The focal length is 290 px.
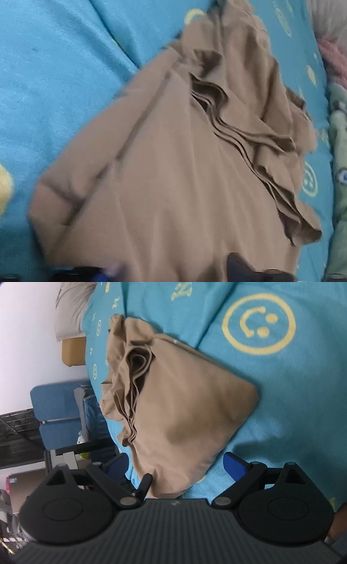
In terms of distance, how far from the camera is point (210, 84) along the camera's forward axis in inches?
8.75

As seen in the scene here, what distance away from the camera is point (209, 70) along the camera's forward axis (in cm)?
24.3

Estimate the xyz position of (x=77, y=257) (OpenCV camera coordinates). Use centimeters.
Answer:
(-4.1, 4.8, 11.2)

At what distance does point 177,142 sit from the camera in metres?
0.18

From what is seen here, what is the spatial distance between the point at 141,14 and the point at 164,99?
107 mm

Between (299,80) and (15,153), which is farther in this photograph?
(299,80)

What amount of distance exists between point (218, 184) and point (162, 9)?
0.602 feet

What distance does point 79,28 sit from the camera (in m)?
0.19

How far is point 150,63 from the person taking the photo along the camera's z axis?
0.22 metres

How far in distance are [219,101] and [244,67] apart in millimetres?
77

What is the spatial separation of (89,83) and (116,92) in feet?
0.07

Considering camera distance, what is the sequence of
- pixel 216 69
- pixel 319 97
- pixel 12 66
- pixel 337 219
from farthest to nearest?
pixel 319 97, pixel 337 219, pixel 216 69, pixel 12 66

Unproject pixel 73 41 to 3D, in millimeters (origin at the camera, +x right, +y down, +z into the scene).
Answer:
(-68, -70, 185)

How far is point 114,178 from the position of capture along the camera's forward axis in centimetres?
13.9

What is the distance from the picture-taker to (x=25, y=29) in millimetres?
159

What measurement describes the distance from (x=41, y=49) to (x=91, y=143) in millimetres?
74

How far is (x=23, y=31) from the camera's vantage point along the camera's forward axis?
15.8 centimetres

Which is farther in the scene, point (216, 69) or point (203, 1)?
point (203, 1)

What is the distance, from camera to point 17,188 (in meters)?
0.13

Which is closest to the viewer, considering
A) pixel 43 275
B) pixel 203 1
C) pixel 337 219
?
pixel 43 275

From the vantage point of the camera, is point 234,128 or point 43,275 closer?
point 43,275

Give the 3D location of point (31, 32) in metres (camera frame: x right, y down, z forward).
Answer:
(-0.089, -0.073, 0.162)

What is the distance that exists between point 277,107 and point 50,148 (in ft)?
0.74
